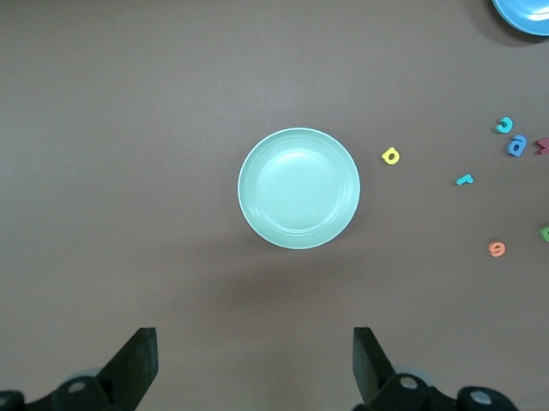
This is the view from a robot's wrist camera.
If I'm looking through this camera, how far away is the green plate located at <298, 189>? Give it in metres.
That's 0.556 metres.
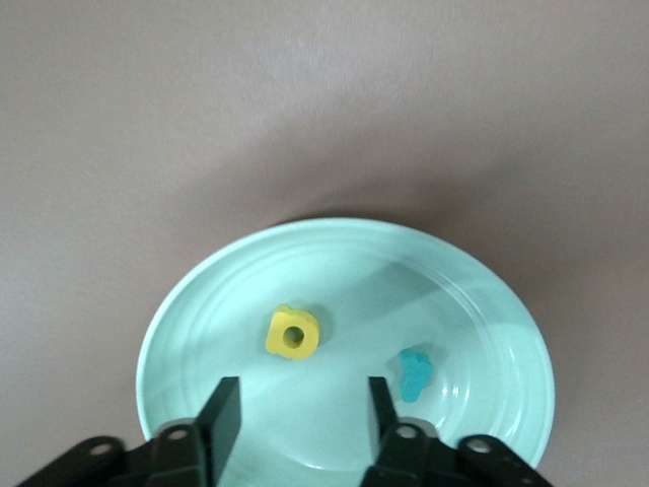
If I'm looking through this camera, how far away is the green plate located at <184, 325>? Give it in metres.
That's 0.185 metres.
